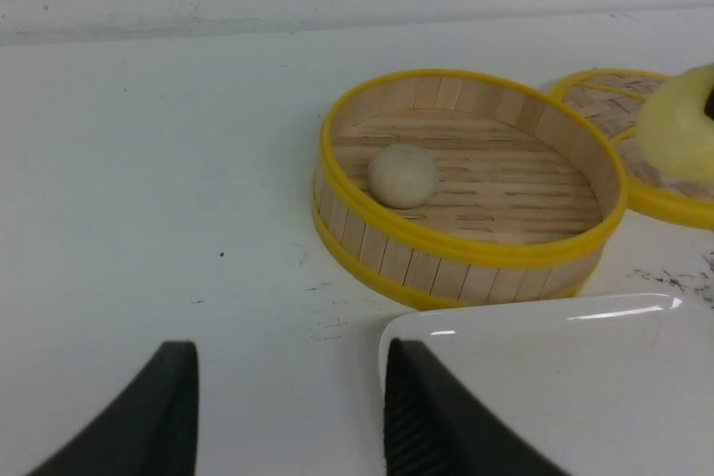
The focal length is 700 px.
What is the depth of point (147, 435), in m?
0.084
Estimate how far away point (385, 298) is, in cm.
49.3
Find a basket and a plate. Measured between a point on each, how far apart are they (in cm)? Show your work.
Basket: at (515, 142), depth ≈ 59.6 cm
Plate: at (612, 376), depth ≈ 44.8 cm
Offset across the image ≈ 16.4 cm
Depth offset = 59.6 - 44.8 = 14.8 cm
Straight-line distance = sqrt(offset across the image^2 + depth offset^2) = sqrt(16.4^2 + 14.8^2) = 22.1 cm
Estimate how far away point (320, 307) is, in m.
0.483
